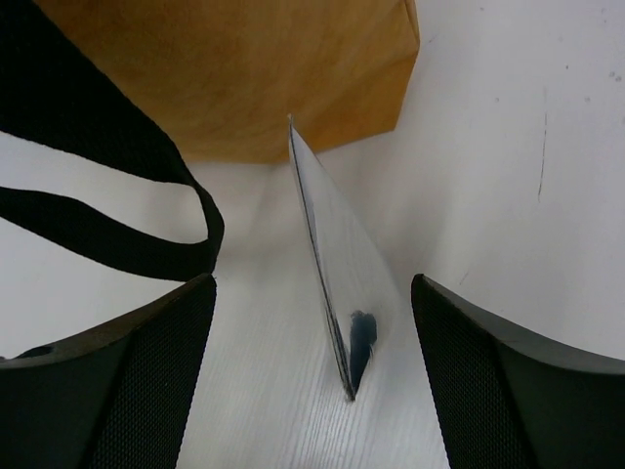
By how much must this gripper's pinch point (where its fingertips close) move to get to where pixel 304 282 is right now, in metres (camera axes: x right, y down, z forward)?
(-0.007, 0.018, 0.149)

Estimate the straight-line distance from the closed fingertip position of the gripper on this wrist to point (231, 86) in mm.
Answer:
98

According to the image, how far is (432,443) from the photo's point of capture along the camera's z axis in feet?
0.811

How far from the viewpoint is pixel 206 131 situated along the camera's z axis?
21.1 centimetres

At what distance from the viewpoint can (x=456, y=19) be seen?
0.332 m

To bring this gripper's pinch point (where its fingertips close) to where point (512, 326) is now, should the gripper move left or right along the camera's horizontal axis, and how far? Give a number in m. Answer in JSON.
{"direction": "right", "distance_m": 0.051}

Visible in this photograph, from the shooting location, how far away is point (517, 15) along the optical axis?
0.320 meters

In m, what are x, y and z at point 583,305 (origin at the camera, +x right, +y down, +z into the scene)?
(0.178, 0.045, 0.249)

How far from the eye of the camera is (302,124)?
0.258 m

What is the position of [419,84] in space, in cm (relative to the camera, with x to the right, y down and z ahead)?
(9.0, -13.1, 32.3)

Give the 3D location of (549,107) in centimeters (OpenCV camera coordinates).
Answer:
(18.2, -10.1, 29.1)

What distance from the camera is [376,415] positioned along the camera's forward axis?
260 mm

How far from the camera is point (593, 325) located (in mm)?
244

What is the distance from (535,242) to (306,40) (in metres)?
0.207

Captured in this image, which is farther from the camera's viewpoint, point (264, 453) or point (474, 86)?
point (474, 86)

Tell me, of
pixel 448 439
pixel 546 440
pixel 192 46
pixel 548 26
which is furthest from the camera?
pixel 548 26

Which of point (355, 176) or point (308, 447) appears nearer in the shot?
point (308, 447)

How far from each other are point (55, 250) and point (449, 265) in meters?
0.361

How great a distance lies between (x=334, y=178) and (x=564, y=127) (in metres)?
0.180

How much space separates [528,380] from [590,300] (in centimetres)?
23.1

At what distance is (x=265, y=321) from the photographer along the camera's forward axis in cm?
29.7

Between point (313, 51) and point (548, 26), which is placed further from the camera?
point (548, 26)

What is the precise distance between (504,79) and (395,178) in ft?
0.397

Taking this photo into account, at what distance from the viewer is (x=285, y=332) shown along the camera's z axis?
0.291 m

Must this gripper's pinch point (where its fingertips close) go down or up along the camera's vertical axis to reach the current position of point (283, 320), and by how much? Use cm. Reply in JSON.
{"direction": "down", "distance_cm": 4.7}

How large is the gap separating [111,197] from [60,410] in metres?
0.350

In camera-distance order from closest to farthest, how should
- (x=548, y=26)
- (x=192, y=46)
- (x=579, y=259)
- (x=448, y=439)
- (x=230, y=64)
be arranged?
(x=448, y=439) → (x=192, y=46) → (x=230, y=64) → (x=579, y=259) → (x=548, y=26)
